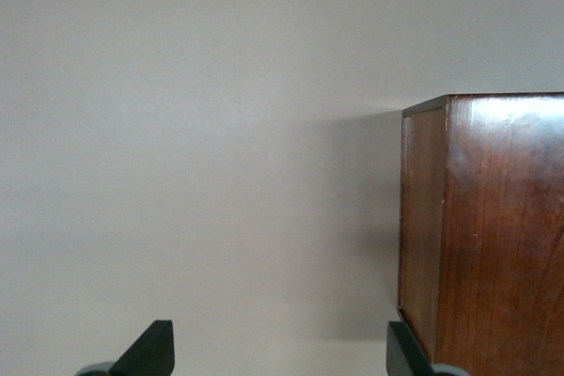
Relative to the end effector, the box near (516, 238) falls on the right.
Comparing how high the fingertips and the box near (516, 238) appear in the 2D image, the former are lower.
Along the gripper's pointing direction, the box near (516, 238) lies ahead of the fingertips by 238 mm.
